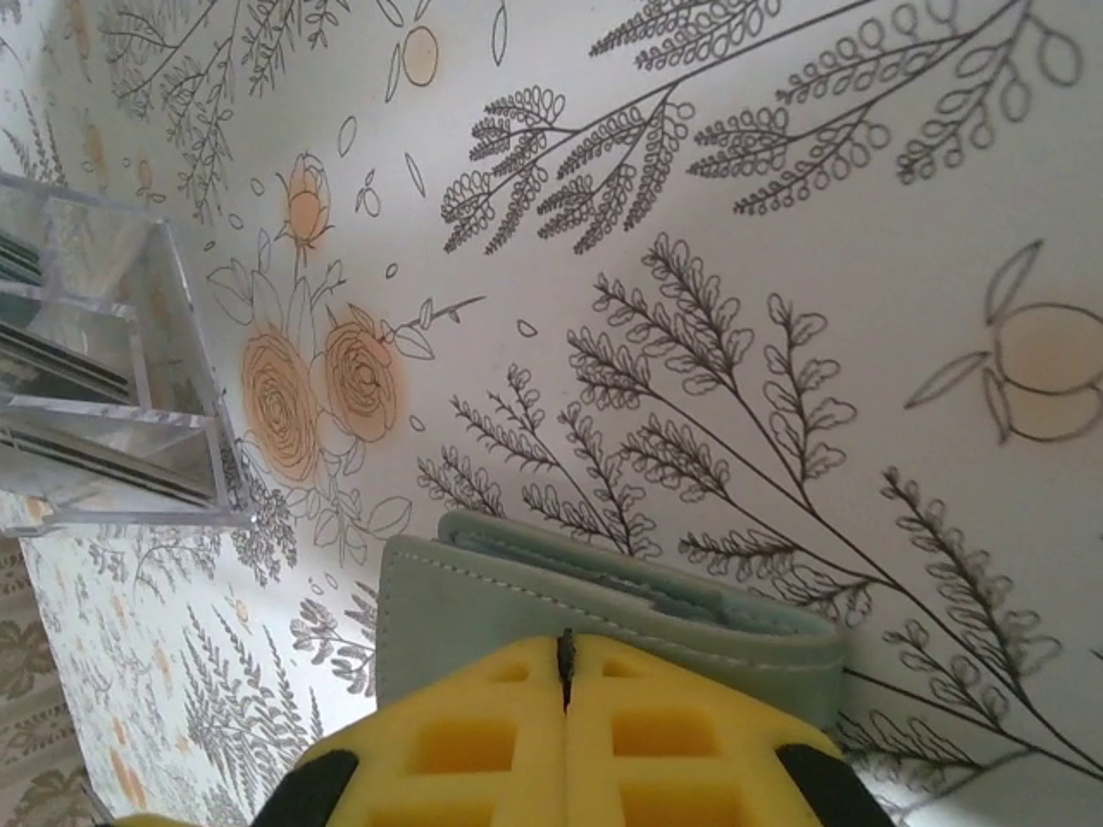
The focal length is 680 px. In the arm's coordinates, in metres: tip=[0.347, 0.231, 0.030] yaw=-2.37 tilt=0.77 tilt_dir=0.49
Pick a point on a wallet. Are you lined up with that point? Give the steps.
Wallet: at (492, 584)
Spot straight below the gripper: (639, 619)
Gap right in the image ≈ -0.016 m
Gap up in the image ≈ 0.007 m
Image right, in the arm's axes = (cos(yaw), sin(yaw)) = (cos(-2.37), sin(-2.37)) = (-0.717, -0.697)
Image up, in the arm's axes = (-sin(yaw), cos(yaw)) = (0.697, -0.717)
Move = gap right × image right + gap up × image up = -0.016 × (-0.717, -0.697) + 0.007 × (0.697, -0.717) = (0.016, 0.006) m
Target = tip + move = (0.347, 0.231) + (0.016, 0.006) = (0.363, 0.237) m
Length of the move = √(0.016² + 0.006²) = 0.017 m
Lined up (within 0.02 m)? 0.017 < 0.02, so yes
